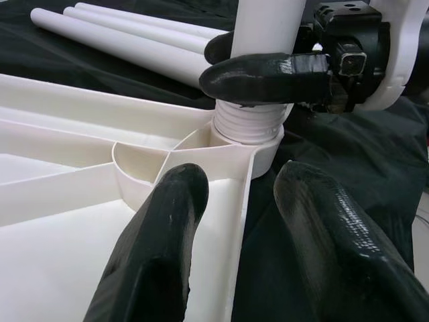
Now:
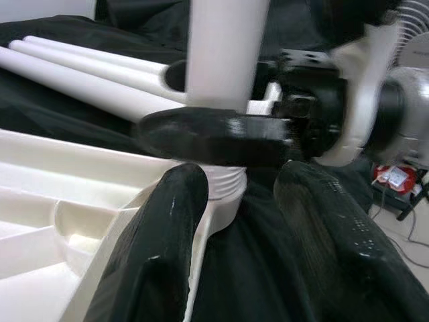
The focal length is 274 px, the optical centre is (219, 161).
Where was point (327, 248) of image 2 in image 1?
on the gripper
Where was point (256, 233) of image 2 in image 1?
hidden
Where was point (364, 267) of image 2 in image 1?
on the gripper
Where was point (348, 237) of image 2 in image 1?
on the gripper
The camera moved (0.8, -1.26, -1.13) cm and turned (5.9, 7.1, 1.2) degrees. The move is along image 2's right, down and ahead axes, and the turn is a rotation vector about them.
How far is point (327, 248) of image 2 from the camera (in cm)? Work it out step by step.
Same point in image 1: it moves with the camera, so can't triangulate
Depth by eye ≈ 6.2 cm
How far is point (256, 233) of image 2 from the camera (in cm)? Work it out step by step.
Same point in image 1: hidden, so can't triangulate
Depth by eye ≈ 20.1 cm
